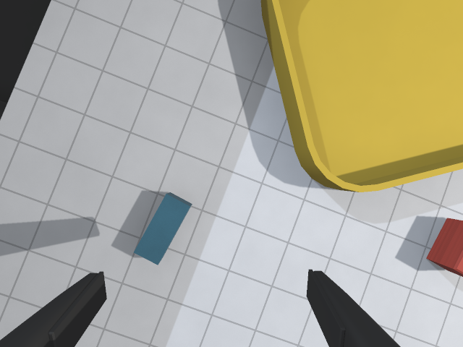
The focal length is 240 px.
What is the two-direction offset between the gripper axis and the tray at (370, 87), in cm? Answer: 14.9 right / 10.8 up
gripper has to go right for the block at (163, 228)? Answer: No
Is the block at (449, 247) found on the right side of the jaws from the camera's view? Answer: Yes
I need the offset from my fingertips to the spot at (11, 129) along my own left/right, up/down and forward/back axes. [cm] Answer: 18.3 left / 6.9 up / 12.1 forward
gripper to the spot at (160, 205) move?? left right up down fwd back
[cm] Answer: 4.6 left / 0.7 up / 9.3 forward
